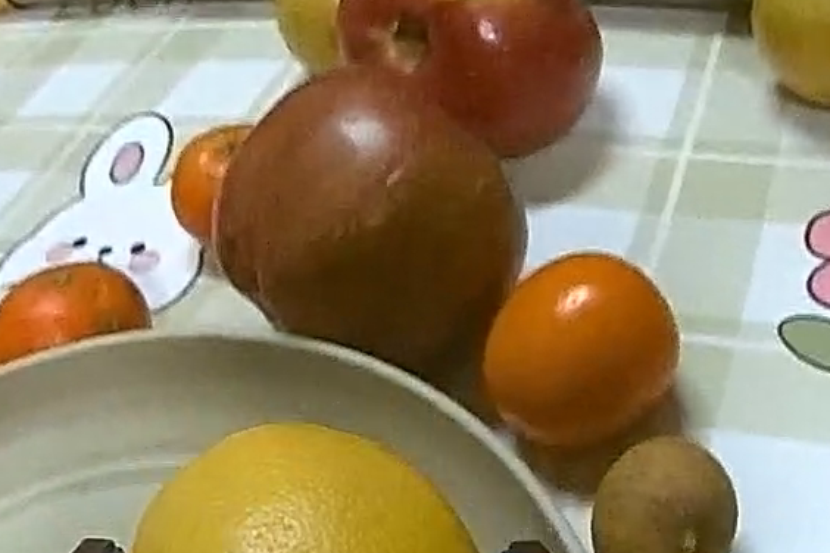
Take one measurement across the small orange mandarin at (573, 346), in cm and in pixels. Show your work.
Real span ≈ 3.6 cm
Edges: (519, 282), (638, 421)
Span in the image = √((638 - 519)² + (421 - 282)²) = 183 px
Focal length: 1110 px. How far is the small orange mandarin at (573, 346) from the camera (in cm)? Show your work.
Depth = focal length · real span / span in the image = 1110 · 3.6 / 183 = 21.8 cm
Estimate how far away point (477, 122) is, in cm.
27.7
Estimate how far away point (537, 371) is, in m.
0.210
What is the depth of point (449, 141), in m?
0.223
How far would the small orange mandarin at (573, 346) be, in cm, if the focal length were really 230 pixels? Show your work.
Depth = focal length · real span / span in the image = 230 · 3.6 / 183 = 4.5 cm
